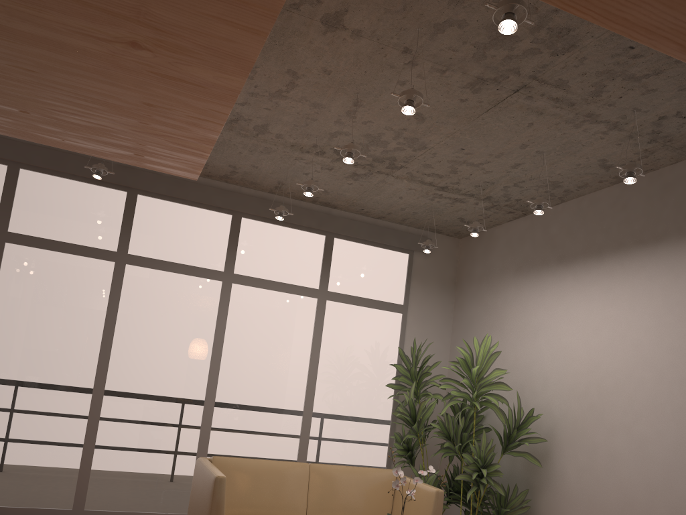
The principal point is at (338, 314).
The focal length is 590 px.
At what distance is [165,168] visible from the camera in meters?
3.49

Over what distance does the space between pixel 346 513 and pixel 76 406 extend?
2.62 metres

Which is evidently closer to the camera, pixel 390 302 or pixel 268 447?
pixel 268 447

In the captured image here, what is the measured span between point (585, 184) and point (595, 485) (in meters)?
2.43

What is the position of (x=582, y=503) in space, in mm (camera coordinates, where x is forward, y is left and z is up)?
(4660, -1920, -1482)

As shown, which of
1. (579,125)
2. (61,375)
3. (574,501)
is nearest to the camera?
(579,125)

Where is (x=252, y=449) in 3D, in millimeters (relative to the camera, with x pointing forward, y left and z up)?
(5905, 865, -1343)

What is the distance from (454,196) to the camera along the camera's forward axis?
559 cm

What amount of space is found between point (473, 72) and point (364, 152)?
4.85ft

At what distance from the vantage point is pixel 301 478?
4799 millimetres

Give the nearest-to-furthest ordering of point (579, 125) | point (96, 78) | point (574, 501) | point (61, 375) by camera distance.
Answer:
point (96, 78) → point (579, 125) → point (574, 501) → point (61, 375)

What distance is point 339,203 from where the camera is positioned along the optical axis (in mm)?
6230

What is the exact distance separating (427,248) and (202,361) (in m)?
2.48

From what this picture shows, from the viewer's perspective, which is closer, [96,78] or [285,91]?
[96,78]

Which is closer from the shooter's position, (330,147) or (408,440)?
(330,147)

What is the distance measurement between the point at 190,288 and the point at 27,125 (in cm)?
281

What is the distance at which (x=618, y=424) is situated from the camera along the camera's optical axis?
14.6 ft

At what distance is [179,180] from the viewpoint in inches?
228

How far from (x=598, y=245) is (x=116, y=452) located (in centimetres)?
463

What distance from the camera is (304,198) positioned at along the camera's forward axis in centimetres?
622

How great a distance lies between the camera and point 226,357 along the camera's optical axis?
19.3 feet

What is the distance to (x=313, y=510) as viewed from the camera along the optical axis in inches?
188

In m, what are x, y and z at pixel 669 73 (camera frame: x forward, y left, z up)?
(3.27, -1.83, 1.33)
